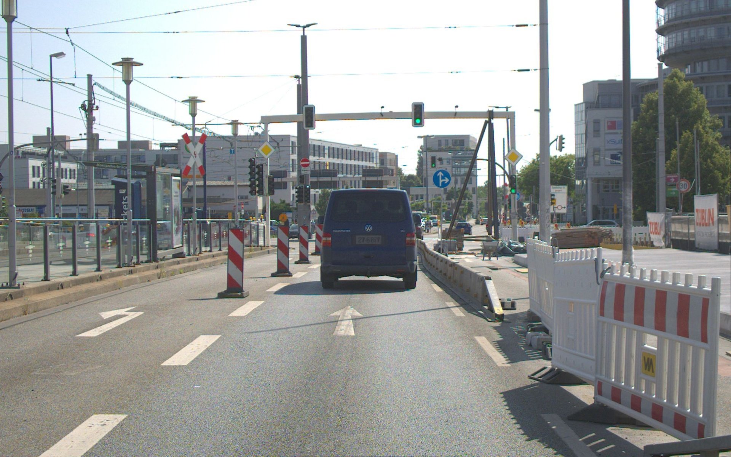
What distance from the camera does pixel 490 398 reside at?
10.5 metres

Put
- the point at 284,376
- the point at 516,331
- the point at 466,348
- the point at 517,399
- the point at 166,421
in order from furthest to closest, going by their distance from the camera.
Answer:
the point at 516,331, the point at 466,348, the point at 284,376, the point at 517,399, the point at 166,421

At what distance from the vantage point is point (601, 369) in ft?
31.2

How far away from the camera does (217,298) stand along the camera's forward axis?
22.2 meters

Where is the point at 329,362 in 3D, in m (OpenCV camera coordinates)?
(-0.33, 1.36, 12.82)

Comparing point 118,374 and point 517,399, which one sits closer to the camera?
point 517,399

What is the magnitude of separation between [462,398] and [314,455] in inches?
102

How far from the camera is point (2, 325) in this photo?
16774mm

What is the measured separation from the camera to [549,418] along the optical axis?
9459 millimetres

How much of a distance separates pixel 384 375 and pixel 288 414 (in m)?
2.36

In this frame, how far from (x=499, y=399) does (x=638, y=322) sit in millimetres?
2078

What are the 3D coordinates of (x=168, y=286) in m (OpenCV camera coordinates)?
(-3.86, 1.24, 25.83)

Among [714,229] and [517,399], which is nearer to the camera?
[517,399]

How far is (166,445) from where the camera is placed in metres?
8.34

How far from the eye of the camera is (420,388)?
36.4 ft

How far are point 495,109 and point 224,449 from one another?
1890 inches

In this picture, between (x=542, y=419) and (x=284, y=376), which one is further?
(x=284, y=376)

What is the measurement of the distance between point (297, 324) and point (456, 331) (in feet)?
7.48

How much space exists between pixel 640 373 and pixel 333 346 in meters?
6.26

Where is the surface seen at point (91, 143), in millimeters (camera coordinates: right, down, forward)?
(-16019, -4703, 77089)

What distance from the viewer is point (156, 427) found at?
9107mm

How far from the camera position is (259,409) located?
9923mm

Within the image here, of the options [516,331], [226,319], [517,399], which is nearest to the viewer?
[517,399]
